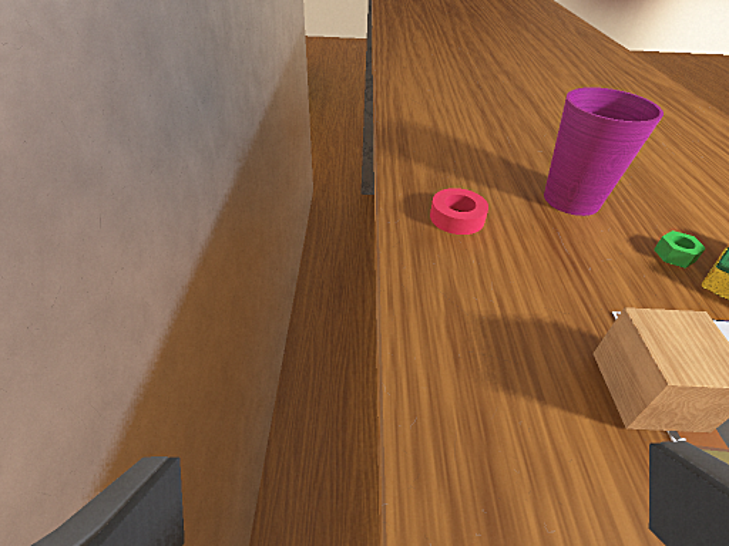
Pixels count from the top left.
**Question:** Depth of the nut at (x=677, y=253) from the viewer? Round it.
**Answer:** Its depth is about 0.40 m.

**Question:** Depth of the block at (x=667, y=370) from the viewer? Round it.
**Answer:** Its depth is about 0.25 m.

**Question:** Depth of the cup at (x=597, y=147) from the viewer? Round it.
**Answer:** Its depth is about 0.40 m.

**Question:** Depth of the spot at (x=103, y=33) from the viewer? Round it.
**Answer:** Its depth is about 0.36 m.

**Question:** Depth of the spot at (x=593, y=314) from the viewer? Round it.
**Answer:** Its depth is about 0.35 m.

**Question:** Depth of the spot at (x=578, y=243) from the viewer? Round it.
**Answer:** Its depth is about 0.42 m.

